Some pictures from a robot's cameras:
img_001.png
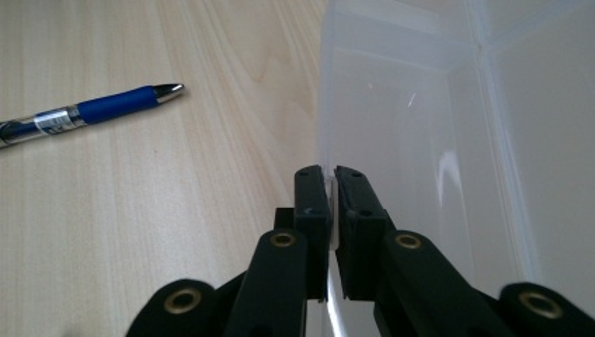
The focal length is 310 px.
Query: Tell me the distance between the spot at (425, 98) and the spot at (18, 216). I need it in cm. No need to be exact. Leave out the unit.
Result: 20
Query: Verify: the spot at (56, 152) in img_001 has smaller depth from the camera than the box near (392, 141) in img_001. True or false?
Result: false
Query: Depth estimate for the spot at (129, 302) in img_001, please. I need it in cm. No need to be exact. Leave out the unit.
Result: 13
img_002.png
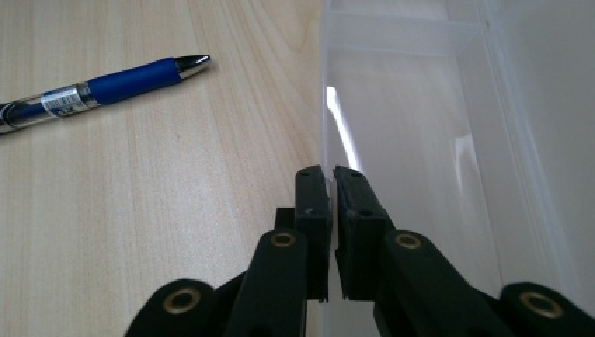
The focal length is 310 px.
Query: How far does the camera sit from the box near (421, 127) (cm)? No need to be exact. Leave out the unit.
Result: 13
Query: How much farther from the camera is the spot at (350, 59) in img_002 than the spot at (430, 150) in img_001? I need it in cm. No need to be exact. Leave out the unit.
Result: 3
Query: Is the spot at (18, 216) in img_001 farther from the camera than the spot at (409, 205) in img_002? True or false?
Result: true
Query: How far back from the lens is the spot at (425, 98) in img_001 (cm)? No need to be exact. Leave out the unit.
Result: 13
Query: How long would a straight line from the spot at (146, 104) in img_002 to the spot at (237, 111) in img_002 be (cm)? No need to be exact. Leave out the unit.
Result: 4
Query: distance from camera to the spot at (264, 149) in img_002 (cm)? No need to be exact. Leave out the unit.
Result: 13
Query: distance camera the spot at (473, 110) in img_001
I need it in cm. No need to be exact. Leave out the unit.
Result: 12
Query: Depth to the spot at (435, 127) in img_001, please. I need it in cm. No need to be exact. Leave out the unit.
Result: 13
